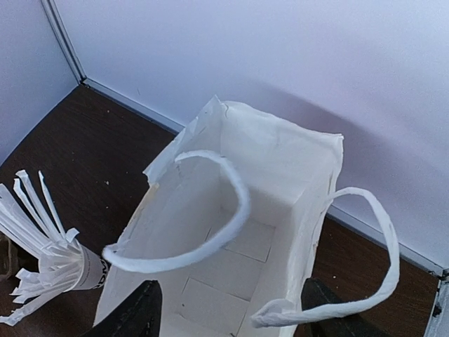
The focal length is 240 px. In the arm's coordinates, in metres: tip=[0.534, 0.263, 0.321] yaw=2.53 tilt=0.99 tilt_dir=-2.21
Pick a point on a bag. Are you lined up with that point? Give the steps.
Bag: at (270, 172)
Going straight down, the gripper lands at: (225, 301)
Offset right in the image ≈ 0.051 m
Offset up in the image ≈ 0.136 m
Image right, in the arm's axes = (cos(yaw), sin(yaw)) = (cos(2.53), sin(2.53)) = (-0.819, 0.574)
Image up, in the arm's axes = (-sin(yaw), cos(yaw)) = (-0.574, -0.819)
Move = offset right × image right + offset up × image up = 0.051 × (-0.819, 0.574) + 0.136 × (-0.574, -0.819) = (-0.120, -0.082) m
New position = tip + move = (0.534, 0.263) + (-0.120, -0.082) = (0.414, 0.181) m
Length of the move = √((-0.120)² + (-0.082)²) = 0.145 m
Lined up (within 0.02 m)? 0.145 ≥ 0.02, so no
